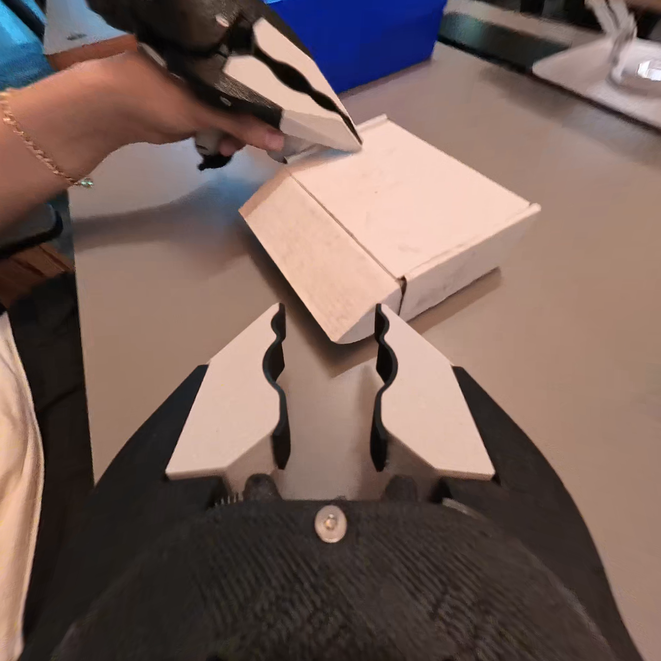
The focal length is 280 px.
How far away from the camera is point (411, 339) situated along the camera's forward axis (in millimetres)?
104

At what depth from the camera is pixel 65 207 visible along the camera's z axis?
0.63m

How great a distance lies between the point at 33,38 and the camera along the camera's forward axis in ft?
6.95

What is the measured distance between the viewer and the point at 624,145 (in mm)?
280

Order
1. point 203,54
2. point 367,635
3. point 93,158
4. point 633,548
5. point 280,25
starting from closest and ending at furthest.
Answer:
point 367,635
point 633,548
point 203,54
point 280,25
point 93,158

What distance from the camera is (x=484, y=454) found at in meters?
0.07

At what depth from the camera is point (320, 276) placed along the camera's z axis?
0.586ft

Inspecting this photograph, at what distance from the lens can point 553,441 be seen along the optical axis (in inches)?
6.10

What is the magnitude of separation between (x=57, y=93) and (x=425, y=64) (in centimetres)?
46.0

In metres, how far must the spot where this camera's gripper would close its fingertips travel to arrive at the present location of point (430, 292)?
0.07

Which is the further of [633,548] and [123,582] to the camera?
[633,548]

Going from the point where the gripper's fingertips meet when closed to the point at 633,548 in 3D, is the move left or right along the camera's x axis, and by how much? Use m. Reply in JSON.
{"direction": "right", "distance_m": 0.142}

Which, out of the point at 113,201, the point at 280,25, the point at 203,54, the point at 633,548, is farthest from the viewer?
the point at 113,201

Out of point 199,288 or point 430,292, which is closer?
point 430,292

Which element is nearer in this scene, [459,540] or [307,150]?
[459,540]

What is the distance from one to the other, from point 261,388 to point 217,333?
14.3cm

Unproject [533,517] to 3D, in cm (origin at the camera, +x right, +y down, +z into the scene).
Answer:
(4.0, 3.7, 5.4)

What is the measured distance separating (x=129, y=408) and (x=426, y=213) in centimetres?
23.4

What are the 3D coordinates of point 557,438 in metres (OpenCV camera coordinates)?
(0.127, 0.061, 0.156)

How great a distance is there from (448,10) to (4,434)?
2.903 ft

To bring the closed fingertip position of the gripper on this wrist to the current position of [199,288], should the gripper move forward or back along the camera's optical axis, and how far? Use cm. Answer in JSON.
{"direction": "forward", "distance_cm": 8.0}

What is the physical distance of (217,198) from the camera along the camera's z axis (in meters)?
0.29

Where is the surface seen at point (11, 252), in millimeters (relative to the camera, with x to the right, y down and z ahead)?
(-396, -97, 344)

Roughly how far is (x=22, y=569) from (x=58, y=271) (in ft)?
2.75

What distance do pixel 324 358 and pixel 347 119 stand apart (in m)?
0.18

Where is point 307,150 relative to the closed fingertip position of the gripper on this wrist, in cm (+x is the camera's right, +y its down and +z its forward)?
(-1.9, -13.2, 7.3)

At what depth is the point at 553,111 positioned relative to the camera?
32.2cm
